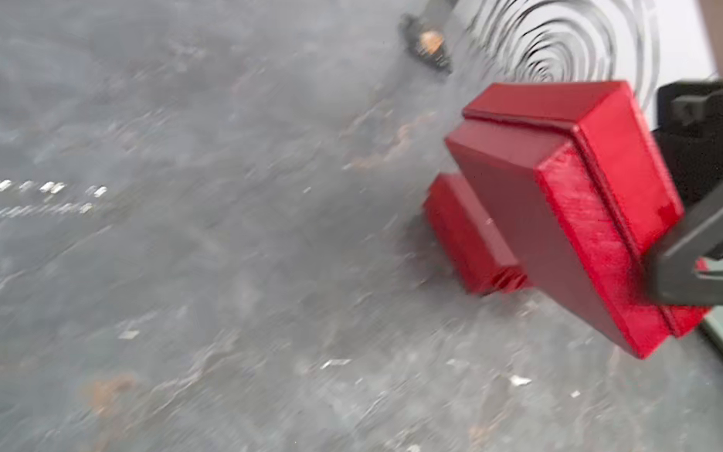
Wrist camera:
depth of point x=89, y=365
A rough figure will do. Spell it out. nine inches
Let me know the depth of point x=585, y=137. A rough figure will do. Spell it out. five inches
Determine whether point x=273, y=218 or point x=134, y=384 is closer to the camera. point x=134, y=384
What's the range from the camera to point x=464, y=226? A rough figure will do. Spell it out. fourteen inches
